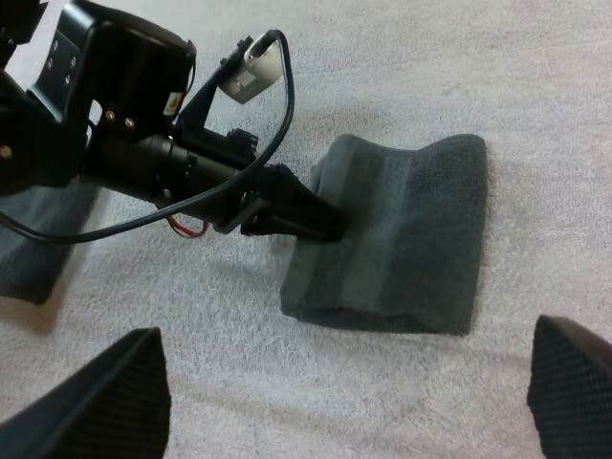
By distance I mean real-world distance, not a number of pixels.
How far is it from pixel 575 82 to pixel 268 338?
0.305 m

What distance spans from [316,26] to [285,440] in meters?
0.393

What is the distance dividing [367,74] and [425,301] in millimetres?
228

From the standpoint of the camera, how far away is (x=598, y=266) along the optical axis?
1.259 feet

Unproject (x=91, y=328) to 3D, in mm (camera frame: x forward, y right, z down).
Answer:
(534, -202, 82)

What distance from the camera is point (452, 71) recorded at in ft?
1.620

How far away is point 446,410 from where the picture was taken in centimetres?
38.3

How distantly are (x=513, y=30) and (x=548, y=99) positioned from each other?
79mm

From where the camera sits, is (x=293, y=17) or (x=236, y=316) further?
(x=293, y=17)

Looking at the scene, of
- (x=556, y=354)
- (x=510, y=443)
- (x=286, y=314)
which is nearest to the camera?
(x=556, y=354)

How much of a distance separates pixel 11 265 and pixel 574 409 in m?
0.581

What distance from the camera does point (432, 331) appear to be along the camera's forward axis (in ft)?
1.337

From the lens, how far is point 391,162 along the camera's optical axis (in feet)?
1.572

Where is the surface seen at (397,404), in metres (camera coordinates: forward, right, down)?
(0.397, 0.057, 0.112)

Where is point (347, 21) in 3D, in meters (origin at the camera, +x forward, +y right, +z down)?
(0.568, 0.034, -0.211)

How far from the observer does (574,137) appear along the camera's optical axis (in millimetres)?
426

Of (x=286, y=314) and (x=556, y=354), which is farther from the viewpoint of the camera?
(x=286, y=314)

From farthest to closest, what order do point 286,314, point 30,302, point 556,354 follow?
1. point 30,302
2. point 286,314
3. point 556,354

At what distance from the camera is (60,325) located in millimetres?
550

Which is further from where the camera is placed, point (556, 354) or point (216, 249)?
point (216, 249)

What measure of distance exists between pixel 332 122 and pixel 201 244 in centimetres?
16.1

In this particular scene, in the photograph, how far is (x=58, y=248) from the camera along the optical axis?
0.587 metres

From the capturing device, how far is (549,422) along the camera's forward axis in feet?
0.352
